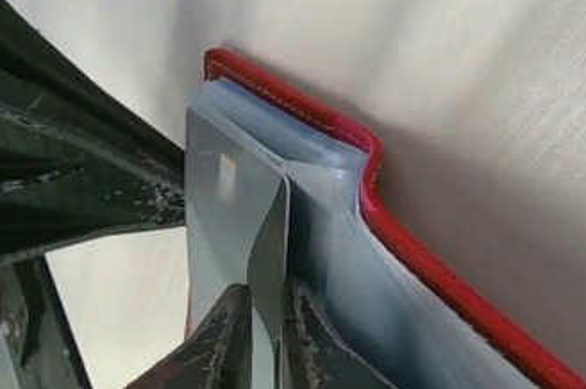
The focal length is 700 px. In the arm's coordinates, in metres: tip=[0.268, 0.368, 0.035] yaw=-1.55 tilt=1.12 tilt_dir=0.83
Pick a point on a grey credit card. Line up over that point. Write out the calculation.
Grey credit card: at (238, 191)
Where the gripper would land: (345, 280)
Gap right in the image ≈ -0.014 m
Gap up in the image ≈ 0.021 m
Image right, in the arm's axes = (cos(yaw), sin(yaw)) = (cos(-1.55), sin(-1.55)) = (0.021, -1.000)
Image up, in the arm's axes = (-sin(yaw), cos(yaw)) = (1.000, 0.021)
Move = gap right · image right + gap up · image up = -0.014 · (0.021, -1.000) + 0.021 · (1.000, 0.021) = (0.021, 0.014) m
Target = tip + move = (0.268, 0.368) + (0.021, 0.014) = (0.289, 0.382) m
Length of the move = √(0.021² + 0.014²) = 0.025 m
Lined up already (within 0.02 m)? 0.025 ≥ 0.02, so no
